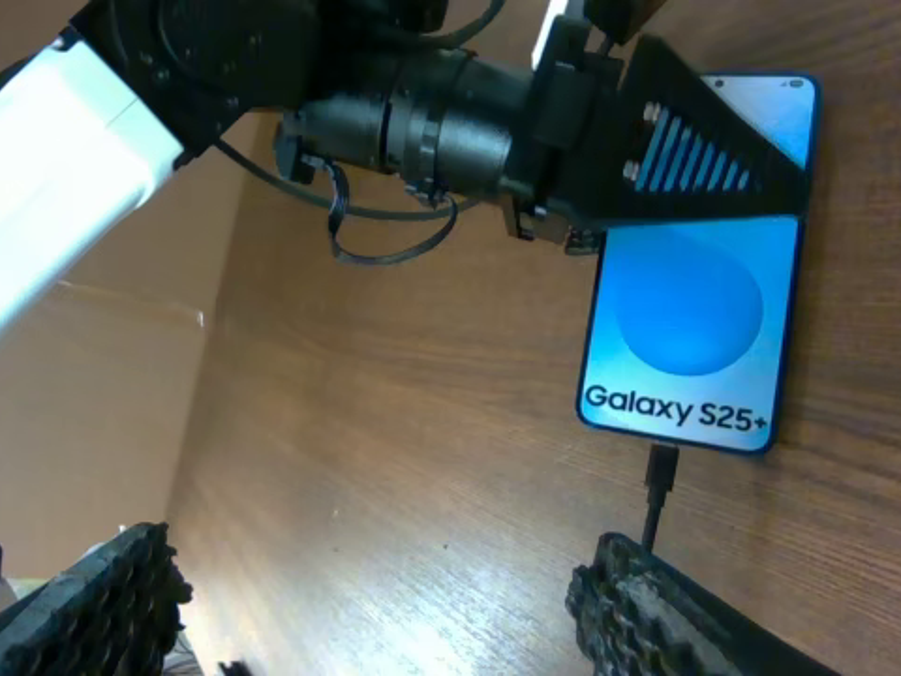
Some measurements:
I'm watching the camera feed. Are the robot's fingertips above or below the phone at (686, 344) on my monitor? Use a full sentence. In the picture, the robot's fingertips are below the phone at (686, 344).
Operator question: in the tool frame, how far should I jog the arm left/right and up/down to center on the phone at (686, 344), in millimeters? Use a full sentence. It's 126 millimeters to the right and 38 millimeters down in the gripper's frame.
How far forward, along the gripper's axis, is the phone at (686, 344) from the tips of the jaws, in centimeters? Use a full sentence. The remaining forward travel before the fingers are even with the phone at (686, 344) is 16.0 centimeters.
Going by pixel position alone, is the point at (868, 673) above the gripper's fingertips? No.
